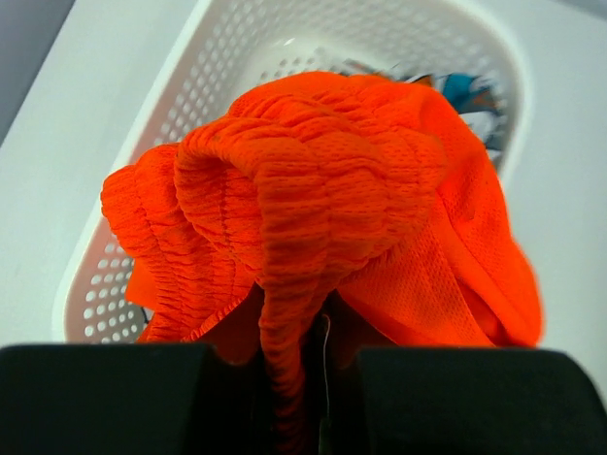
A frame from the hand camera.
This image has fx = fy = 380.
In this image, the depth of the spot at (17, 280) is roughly 0.321m.
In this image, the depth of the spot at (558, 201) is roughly 0.336m.
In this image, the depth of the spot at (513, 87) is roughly 0.261m.
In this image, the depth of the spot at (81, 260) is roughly 0.234m.
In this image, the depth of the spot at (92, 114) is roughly 0.334m.
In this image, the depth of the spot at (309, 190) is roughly 0.081m.
